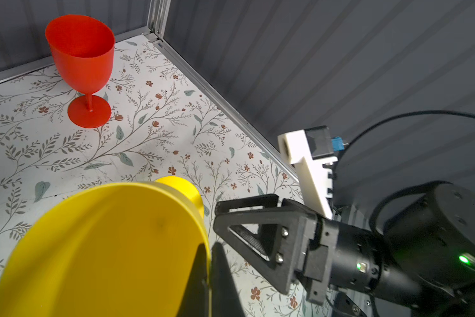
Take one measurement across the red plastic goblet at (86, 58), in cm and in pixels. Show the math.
Real size ≈ 18.2 cm
Opposite edges: (74, 15), (105, 123)
Apparent size = √((105 − 74)² + (123 − 15)²) = 112 px
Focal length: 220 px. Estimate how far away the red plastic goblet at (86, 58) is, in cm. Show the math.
Depth = focal length × real size ÷ apparent size = 220 × 18.2 ÷ 112 = 35.8 cm
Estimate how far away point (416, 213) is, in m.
0.173
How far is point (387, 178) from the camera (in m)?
0.472
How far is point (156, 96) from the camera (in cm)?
50.6
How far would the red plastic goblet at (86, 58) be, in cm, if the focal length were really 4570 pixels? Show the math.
Depth = focal length × real size ÷ apparent size = 4570 × 18.2 ÷ 112 = 742.6 cm
